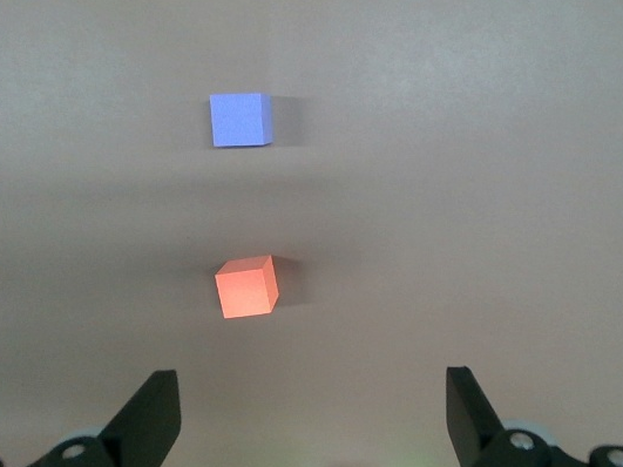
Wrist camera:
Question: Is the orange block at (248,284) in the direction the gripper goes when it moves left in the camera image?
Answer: yes

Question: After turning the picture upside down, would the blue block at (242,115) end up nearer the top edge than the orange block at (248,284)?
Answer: no

